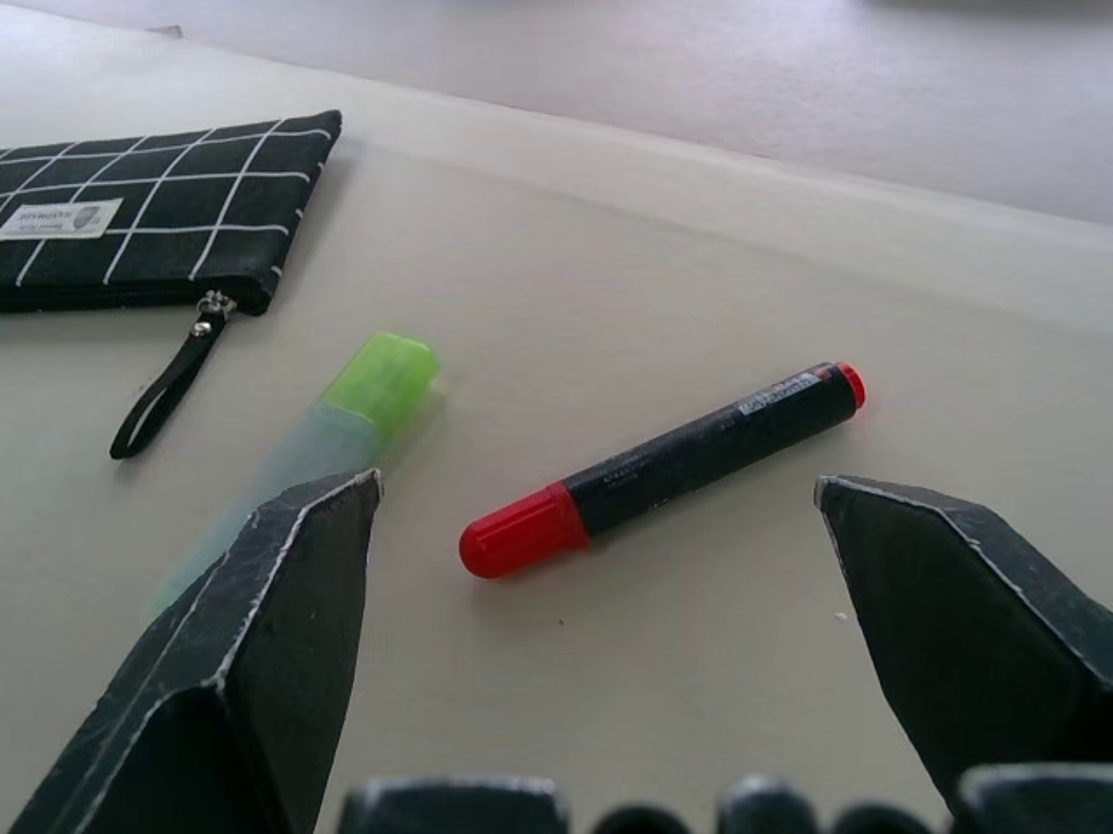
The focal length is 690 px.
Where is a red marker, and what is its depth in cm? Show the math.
Location: (553, 520)
Edges: (463, 562), (861, 384)
Size in the image = √((861 - 463)² + (562 - 384)²) = 436 px
True size ≈ 11.8 cm
Distance = focal length · true size / size in the image = 690 · 11.8 / 436 = 18.7 cm
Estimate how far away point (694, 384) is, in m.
0.21
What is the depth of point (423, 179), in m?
0.30
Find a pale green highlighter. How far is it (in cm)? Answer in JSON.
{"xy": [379, 386], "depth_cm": 21.7}
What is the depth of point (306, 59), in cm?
39.0
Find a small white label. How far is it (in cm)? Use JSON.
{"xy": [53, 221], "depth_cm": 29.6}
